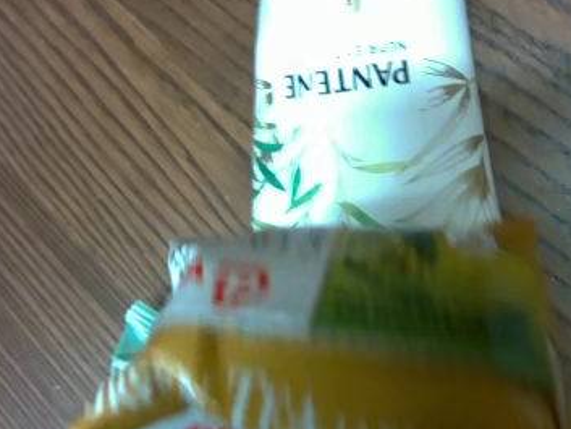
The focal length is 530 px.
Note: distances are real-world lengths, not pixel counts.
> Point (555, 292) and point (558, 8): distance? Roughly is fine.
approximately 8 cm
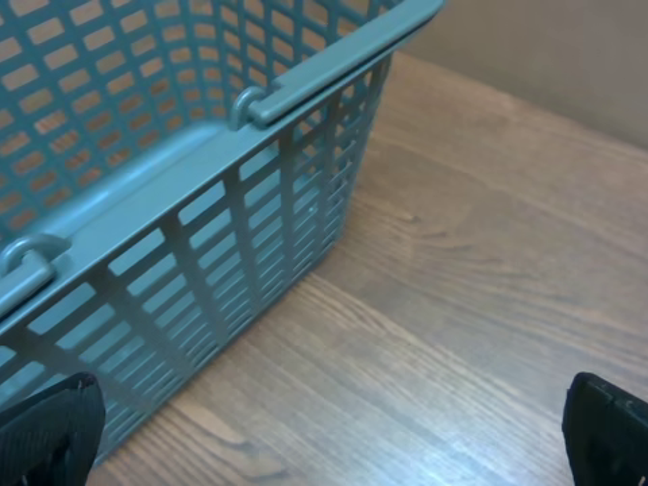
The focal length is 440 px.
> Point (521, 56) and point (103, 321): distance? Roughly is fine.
approximately 58 cm
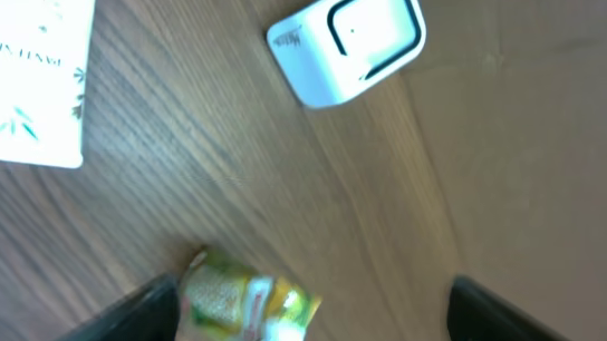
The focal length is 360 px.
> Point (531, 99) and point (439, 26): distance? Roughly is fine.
approximately 12 cm
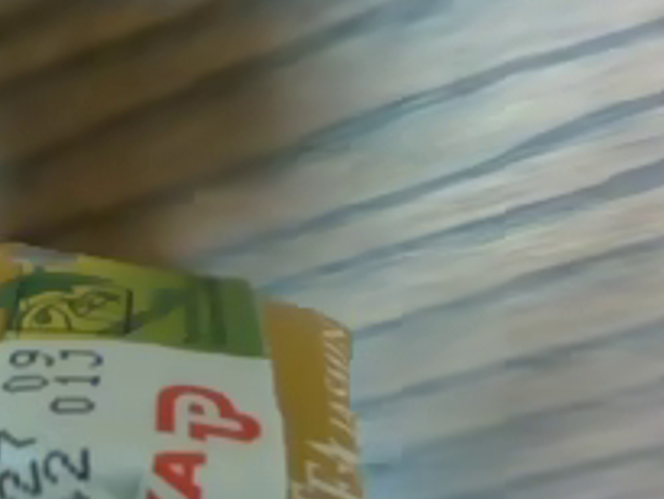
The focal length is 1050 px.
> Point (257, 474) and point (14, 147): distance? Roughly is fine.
approximately 7 cm
